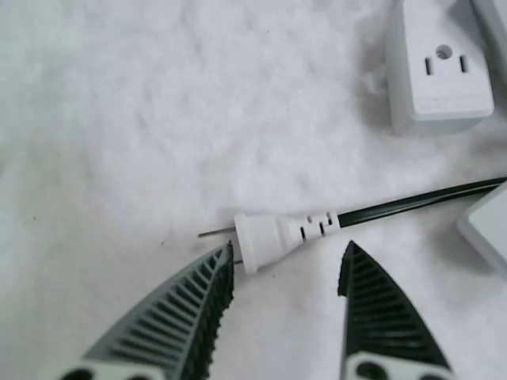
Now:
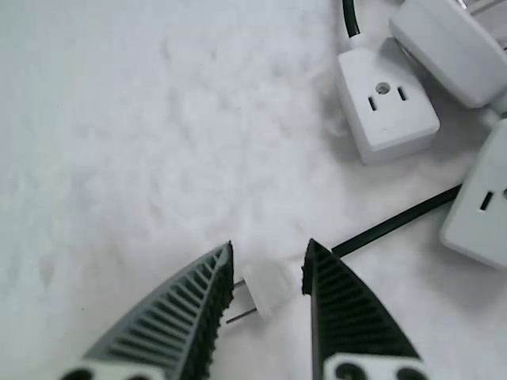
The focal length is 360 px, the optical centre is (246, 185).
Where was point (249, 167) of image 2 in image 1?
[263, 104]
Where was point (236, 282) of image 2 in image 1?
[221, 229]
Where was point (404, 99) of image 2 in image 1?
[464, 71]
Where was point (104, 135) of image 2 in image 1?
[93, 21]
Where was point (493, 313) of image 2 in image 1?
[481, 316]
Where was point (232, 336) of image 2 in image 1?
hidden
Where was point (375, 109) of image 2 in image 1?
[429, 73]
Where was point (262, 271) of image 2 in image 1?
[253, 224]
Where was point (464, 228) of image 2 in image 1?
[492, 226]
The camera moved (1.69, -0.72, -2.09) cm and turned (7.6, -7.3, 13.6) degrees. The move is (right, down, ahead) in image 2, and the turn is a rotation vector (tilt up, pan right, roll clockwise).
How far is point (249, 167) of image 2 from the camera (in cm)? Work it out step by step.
In image 1: (263, 104)
Lens distortion: small
Corrected for the turn = (263, 104) rotated by (-7.6, 7.3, -13.6) degrees = (294, 145)
Disparity in x = 294 - 249 = 45 px
Pixels from centre = 294 - 246 = 48 px
Depth = (focal length × move right - pixels from centre × move ahead) / disparity = (360 × 1.69 - 48 × (-2.09)) / 45 = (608.4 - (-100.32)) / 45 = 708.72 / 45 = 15.7 cm
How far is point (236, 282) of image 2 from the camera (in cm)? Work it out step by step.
In image 1: (221, 229)
Lens distortion: small
Corrected for the turn = (221, 229) rotated by (-7.6, 7.3, -13.6) degrees = (284, 278)
Disparity in x = 284 - 236 = 48 px
Pixels from centre = 284 - 246 = 38 px
Depth = (focal length × move right - pixels from centre × move ahead) / disparity = (360 × 1.69 - 38 × (-2.09)) / 48 = (608.4 - (-79.42)) / 48 = 687.82 / 48 = 14.3 cm
